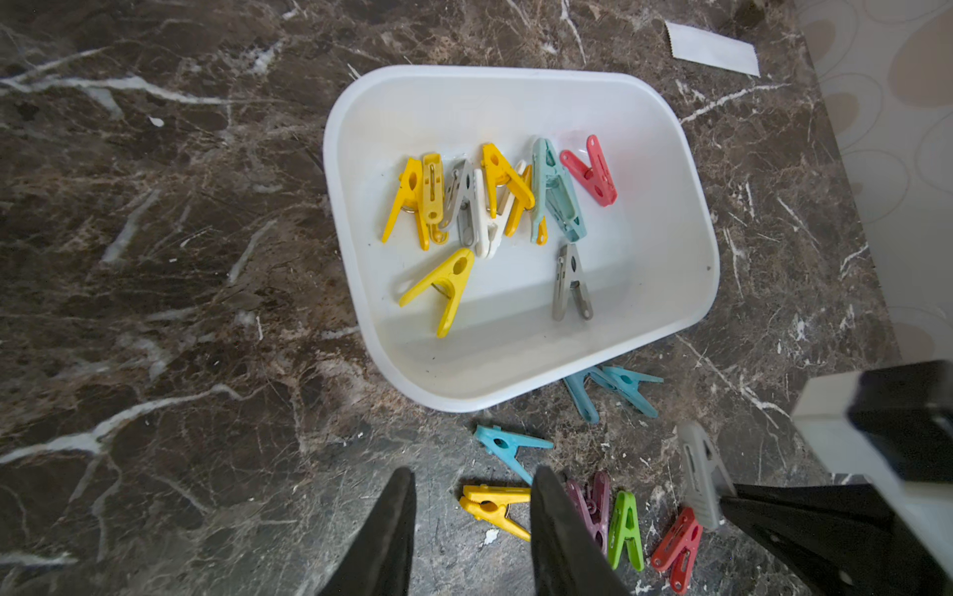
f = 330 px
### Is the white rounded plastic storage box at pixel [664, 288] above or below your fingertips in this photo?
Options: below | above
above

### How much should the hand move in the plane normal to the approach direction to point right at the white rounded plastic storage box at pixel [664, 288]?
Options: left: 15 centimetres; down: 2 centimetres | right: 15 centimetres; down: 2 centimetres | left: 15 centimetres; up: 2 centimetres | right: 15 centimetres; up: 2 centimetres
right: 15 centimetres; down: 2 centimetres

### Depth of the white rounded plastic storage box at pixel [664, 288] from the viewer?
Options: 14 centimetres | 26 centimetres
26 centimetres

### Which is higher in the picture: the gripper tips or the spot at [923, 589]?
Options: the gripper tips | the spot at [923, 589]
the gripper tips

